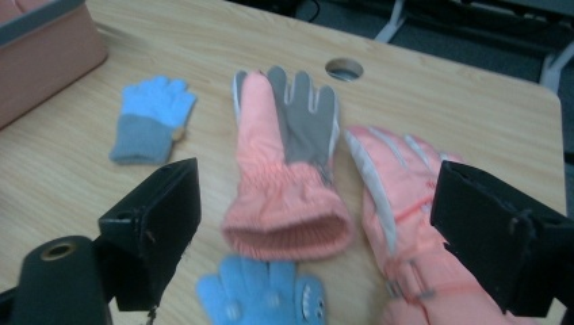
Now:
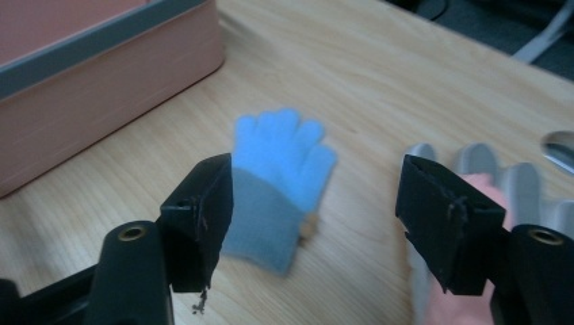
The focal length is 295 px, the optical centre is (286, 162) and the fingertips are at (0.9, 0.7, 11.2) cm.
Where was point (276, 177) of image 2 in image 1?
[154, 113]
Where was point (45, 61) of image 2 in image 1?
out of view
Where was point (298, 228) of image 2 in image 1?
[171, 136]
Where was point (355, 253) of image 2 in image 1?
[211, 144]
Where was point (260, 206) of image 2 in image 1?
[143, 129]
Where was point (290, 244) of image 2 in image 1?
[165, 144]
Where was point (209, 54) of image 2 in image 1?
[92, 49]
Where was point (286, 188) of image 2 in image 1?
[161, 118]
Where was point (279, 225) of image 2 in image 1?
[157, 136]
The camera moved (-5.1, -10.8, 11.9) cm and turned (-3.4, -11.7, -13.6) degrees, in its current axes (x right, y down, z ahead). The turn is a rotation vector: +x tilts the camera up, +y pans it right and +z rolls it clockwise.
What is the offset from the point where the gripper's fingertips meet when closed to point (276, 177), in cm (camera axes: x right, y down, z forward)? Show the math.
In image 1: (154, 113)
Lens distortion: small
Corrected for the turn = (154, 113) rotated by (3.4, 11.7, 13.6) degrees = (235, 77)
Shift in y = 77 - 177 = -100 px
Pixels from centre = 77 - 162 = -85 px
Depth = (focal length * move down - pixels from centre * move ahead) / shift = (295 * (-10.8) - (-85) * 11.9) / (-100) = (-3186 - (-1011.5)) / (-100) = -2174.5 / (-100) = 21.7 cm
Right of the camera = (x - centre x) * depth / focal length = (276 - 286) * 21.7 / 295 = -0.7 cm
Down from the camera = (y - centre y) * depth / focal length = (177 - 162) * 21.7 / 295 = 1.1 cm
Offset = (right, down, depth) - fingertips = (-0.7, 1.1, 21.7) - (0.9, 0.7, 11.2) = (-1.6, 0.4, 10.5) cm
Would the fingertips close on that exact spot? no
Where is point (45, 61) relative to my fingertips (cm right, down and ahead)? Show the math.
In image 1: out of view, so can't triangulate
Depth by eye ~ 18.4 cm
Right of the camera ~ -15.2 cm
Down from the camera ~ -6.3 cm
Offset = (right, down, depth) - fingertips = (-15.2, -6.3, 18.4) - (0.9, 0.7, 11.2) = (-16.1, -7.0, 7.2) cm
Would the fingertips close on that exact spot? no
